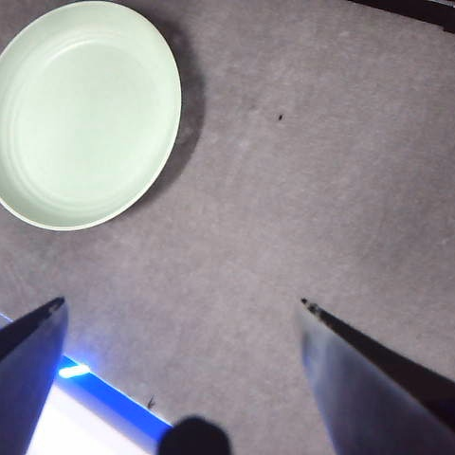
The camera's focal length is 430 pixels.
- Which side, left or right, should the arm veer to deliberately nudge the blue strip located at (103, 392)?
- left
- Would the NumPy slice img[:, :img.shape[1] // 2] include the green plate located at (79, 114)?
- yes
